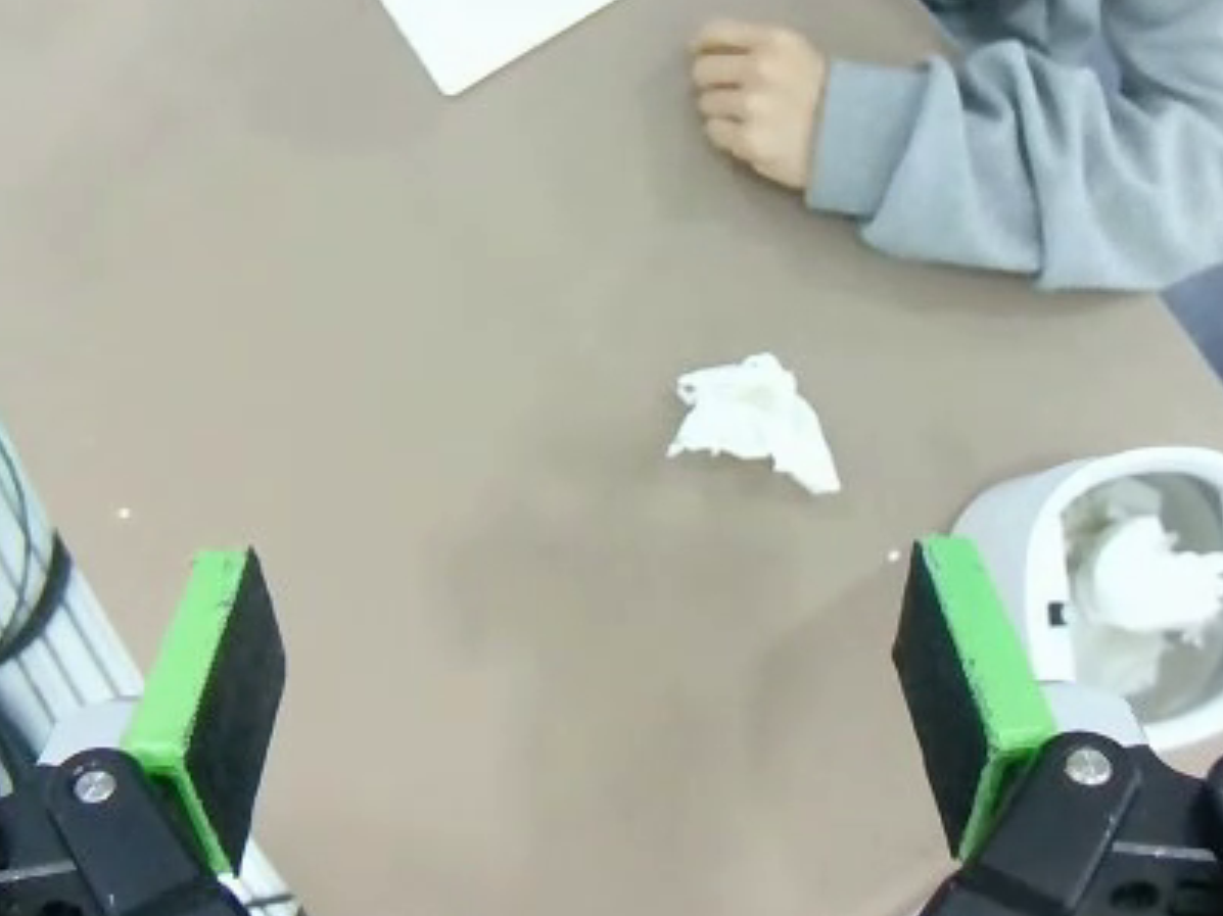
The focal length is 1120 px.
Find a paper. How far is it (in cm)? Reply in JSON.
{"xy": [749, 412], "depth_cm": 57.7}
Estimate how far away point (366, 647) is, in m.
0.558
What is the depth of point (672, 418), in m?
0.592
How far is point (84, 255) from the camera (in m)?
0.595
